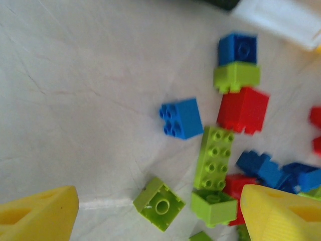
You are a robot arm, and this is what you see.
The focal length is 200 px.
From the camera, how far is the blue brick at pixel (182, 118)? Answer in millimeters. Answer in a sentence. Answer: From the look of it, the blue brick at pixel (182, 118) is 159 millimeters from the camera.
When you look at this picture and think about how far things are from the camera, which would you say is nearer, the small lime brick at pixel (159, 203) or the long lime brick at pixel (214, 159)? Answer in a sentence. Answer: Of the small lime brick at pixel (159, 203) and the long lime brick at pixel (214, 159), the shallower in depth is the small lime brick.
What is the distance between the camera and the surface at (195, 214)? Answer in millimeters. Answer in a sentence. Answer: In camera coordinates, the surface at (195, 214) has a depth of 206 millimeters.
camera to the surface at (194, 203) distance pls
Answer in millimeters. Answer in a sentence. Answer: Seen from the camera, the surface at (194, 203) lies at a depth of 197 millimeters.
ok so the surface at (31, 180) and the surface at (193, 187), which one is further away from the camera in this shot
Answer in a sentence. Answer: Of the surface at (31, 180) and the surface at (193, 187), the more distant from the viewpoint is the surface at (193, 187).
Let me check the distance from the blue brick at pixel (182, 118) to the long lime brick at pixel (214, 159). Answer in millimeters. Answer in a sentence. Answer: The actual distance between the blue brick at pixel (182, 118) and the long lime brick at pixel (214, 159) is close to 68 millimeters.
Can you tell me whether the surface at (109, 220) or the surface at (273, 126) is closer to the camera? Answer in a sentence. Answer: Of the surface at (109, 220) and the surface at (273, 126), the one in front from the camera's view is the surface at (109, 220).
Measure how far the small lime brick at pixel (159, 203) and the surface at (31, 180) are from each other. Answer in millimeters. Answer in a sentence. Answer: The small lime brick at pixel (159, 203) and the surface at (31, 180) are 105 millimeters apart.
